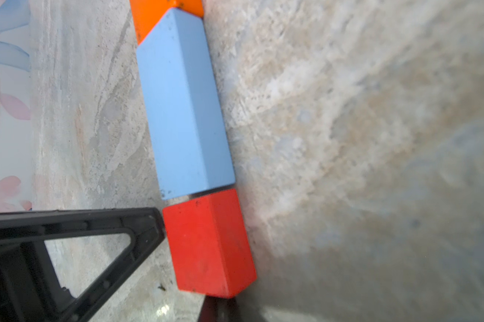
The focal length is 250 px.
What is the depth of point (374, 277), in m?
0.061
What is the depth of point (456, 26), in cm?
4.8
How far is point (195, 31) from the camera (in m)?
0.089
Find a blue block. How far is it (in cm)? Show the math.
Pixel: (185, 120)
Edge pixels: (162, 17), (199, 192)
Span in pixels = √((199 - 162)² + (192 - 17)²) = 179 px
True span ≈ 6.0 cm
Depth = focal length · true span / span in pixels = 250 · 6.0 / 179 = 8.4 cm
